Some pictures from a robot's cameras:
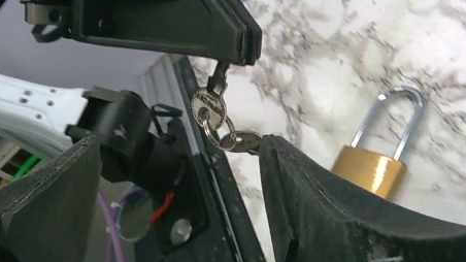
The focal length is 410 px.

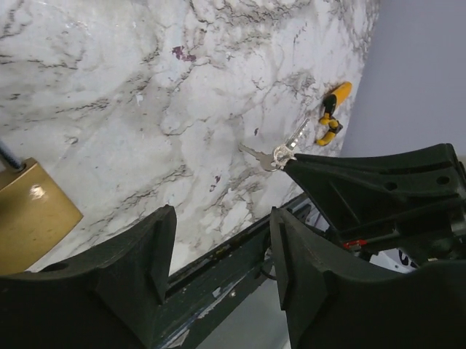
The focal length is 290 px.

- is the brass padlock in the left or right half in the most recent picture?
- Left.
